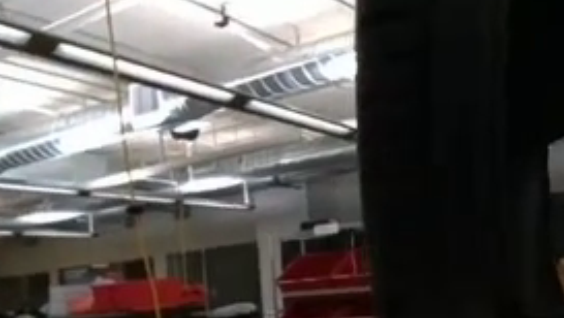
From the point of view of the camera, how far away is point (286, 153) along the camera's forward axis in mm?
5642

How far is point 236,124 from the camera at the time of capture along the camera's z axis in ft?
18.440

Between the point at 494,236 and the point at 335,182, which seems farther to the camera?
the point at 335,182

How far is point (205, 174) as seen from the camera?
18.590 ft

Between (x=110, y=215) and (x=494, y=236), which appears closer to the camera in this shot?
(x=494, y=236)

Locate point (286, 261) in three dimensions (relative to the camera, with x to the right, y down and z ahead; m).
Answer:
(0.042, 0.874, 5.723)

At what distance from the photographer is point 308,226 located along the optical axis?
5632 millimetres

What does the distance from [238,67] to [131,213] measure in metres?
1.760

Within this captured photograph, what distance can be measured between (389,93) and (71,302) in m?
3.557

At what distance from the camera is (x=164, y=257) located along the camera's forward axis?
568.6 cm

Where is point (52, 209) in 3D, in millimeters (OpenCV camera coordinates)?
(-1878, 440, 5893)

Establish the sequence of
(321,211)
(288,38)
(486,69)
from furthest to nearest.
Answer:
(321,211) > (288,38) > (486,69)

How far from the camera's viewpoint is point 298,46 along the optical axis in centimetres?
460.0

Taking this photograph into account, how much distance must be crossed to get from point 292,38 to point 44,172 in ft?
8.405

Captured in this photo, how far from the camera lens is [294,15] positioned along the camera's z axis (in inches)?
171.61

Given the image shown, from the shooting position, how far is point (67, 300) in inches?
136.35

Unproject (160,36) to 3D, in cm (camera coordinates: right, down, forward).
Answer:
(-73.1, -74.5, 442.8)

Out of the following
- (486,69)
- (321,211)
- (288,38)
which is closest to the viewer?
(486,69)

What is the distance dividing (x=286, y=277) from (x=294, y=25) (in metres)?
2.247

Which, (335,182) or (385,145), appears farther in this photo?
(335,182)

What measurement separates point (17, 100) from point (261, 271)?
221.2 centimetres

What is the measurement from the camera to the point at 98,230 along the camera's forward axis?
229.84 inches
